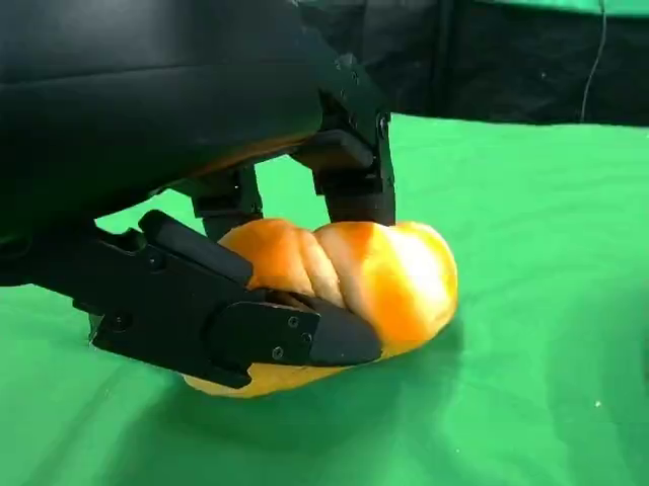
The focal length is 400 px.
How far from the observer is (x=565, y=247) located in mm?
237

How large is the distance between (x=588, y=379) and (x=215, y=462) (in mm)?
147

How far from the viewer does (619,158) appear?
337mm

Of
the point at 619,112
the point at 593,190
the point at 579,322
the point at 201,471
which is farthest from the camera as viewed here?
the point at 619,112

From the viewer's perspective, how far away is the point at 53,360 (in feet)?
0.589

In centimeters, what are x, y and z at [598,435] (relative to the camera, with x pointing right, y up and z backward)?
(9.5, -6.8, -14.0)

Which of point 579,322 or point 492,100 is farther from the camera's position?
point 492,100

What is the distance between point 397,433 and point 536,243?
0.157m

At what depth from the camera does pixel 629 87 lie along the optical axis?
642 mm

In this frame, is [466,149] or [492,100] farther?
[492,100]

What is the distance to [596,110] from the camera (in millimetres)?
686

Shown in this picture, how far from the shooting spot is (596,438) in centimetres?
13.9

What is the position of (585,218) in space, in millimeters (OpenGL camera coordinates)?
(170, 18, -264)

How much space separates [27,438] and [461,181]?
0.304 meters

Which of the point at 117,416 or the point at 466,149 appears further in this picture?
the point at 466,149

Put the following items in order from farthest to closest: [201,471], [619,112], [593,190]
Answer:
[619,112] > [593,190] > [201,471]

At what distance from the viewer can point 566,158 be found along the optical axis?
1.125ft

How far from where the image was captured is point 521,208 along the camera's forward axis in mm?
279

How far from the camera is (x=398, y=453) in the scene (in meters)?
0.138

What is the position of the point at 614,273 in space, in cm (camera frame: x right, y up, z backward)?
(15.4, -1.6, -21.5)

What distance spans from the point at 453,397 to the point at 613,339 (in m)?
0.082

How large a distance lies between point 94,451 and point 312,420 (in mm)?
80

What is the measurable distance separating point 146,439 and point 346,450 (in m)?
0.074
